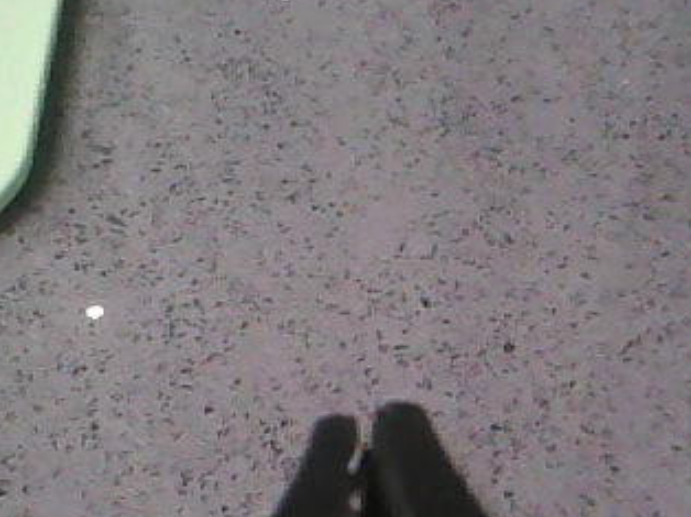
Distance from camera to the surface at (439,366): does it exceed 44 cm? (Y/N)
=> N
Tell me how far it is between the surface at (670,342) and the surface at (496,260). Measure in cm.
=> roughly 5.3 cm
Give the 3D distance separating the surface at (7,337) and the surface at (232,144). Measure in cm.
=> roughly 9.1 cm
between the surface at (509,161) and the surface at (683,399) which is further from camera
=> the surface at (509,161)
What is the depth value of the surface at (7,337)? Measure in cm.
=> roughly 30.9 cm
Which object lies further away from the lens, the surface at (670,342) or the surface at (232,144)?
=> the surface at (232,144)
Is the surface at (496,260) out past 70 cm from the camera? (Y/N)
=> N
